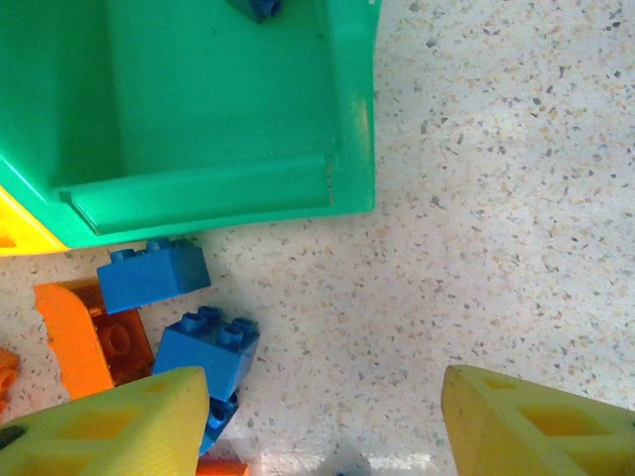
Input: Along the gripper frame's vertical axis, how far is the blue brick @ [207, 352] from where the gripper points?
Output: Go 29 millimetres down.
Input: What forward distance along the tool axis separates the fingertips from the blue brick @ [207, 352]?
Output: I'd say 44 millimetres.
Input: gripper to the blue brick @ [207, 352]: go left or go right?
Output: Easy: left.
